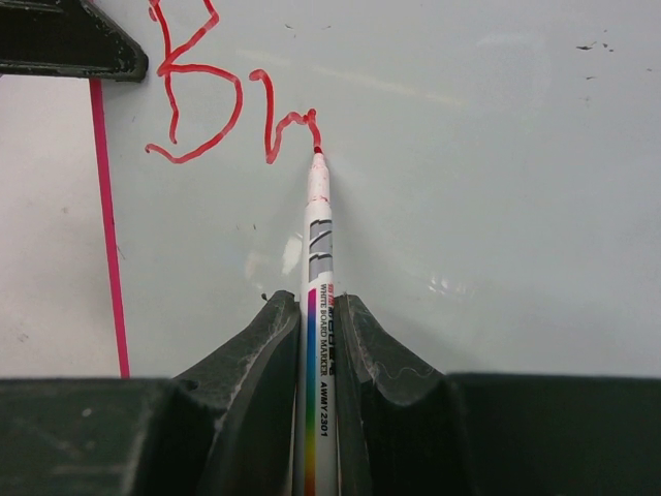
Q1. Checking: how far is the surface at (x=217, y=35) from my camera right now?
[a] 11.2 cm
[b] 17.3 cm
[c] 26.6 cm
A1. [b] 17.3 cm

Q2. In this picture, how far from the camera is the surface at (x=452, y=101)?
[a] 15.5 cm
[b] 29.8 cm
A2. [a] 15.5 cm

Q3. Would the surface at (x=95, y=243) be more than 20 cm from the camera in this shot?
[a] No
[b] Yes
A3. [b] Yes

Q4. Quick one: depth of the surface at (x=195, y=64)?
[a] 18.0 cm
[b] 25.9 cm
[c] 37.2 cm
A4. [a] 18.0 cm

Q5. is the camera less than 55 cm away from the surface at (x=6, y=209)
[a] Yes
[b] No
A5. [a] Yes

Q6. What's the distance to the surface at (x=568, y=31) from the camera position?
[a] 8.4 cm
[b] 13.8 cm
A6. [b] 13.8 cm

